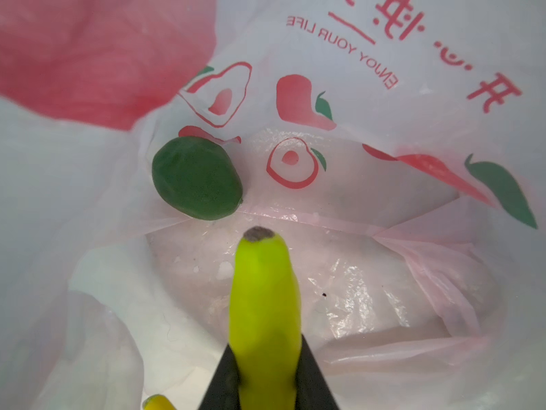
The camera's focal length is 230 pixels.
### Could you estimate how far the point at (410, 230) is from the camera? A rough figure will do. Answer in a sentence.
The camera sees the point at (410, 230) at a depth of 21 cm.

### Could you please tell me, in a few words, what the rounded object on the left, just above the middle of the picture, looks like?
A dark green, fruit-like object

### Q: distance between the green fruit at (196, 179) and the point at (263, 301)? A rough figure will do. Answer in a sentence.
Between the green fruit at (196, 179) and the point at (263, 301), the distance is 14 cm.

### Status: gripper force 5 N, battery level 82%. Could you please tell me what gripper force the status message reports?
The reported gripper force is 5 N.

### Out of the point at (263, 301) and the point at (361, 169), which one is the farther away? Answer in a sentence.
When the point at (263, 301) and the point at (361, 169) are compared by camera distance, the farther is the point at (361, 169).

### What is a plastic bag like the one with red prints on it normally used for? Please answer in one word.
Carrying

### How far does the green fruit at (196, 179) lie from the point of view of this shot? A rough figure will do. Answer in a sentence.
In this image, the depth of the green fruit at (196, 179) is roughly 19 cm.

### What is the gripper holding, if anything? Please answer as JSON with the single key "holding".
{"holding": "yellow banana"}

